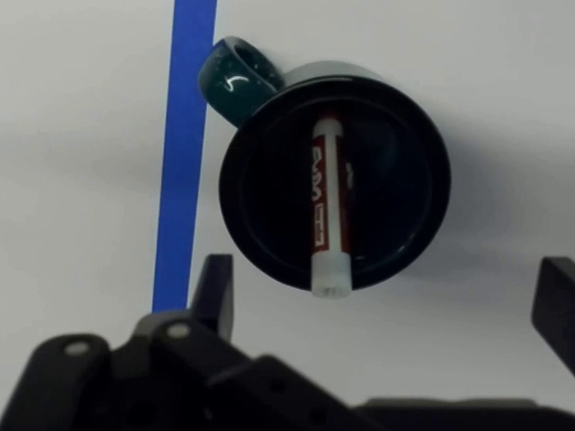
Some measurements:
1. Guess how far point column 398, row 383 is from the lens. [cm]
39.9cm
2. depth of the red-and-white marker @ column 332, row 195
[cm]
26.7cm
3. I'm wondering how far point column 172, row 235 is from the red-and-white marker @ column 332, row 195. [cm]
13.7cm
4. camera to point column 139, row 355 distance pls
[cm]
11.3cm
5. What's the camera's distance to point column 237, row 30 in cm?
31.5cm
6. Now determine: point column 172, row 235 or point column 314, row 197, which is farther from the camera?
point column 172, row 235
